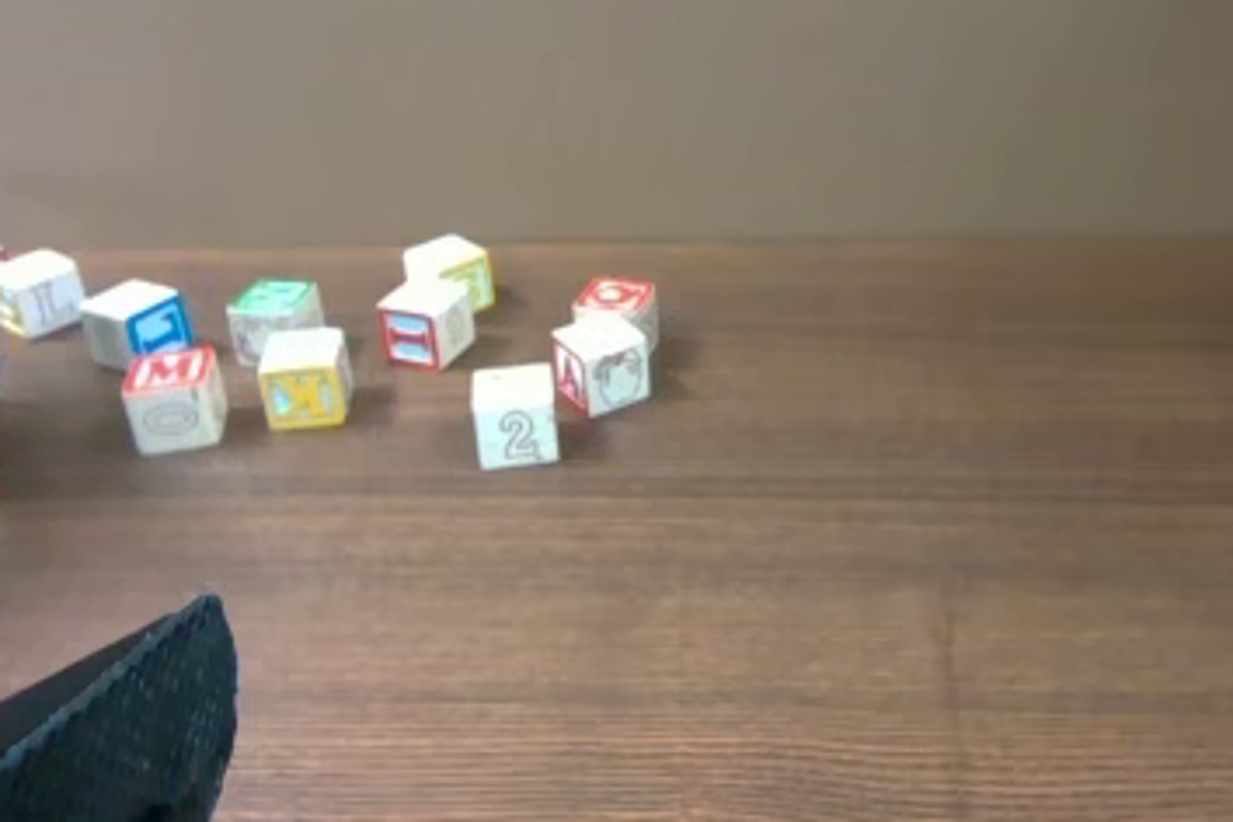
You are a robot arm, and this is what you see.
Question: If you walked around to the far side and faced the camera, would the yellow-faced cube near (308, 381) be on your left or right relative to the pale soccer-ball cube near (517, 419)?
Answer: Right.

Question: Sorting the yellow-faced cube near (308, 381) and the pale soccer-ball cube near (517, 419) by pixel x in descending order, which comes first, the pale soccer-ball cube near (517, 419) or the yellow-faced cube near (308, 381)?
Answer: The pale soccer-ball cube.

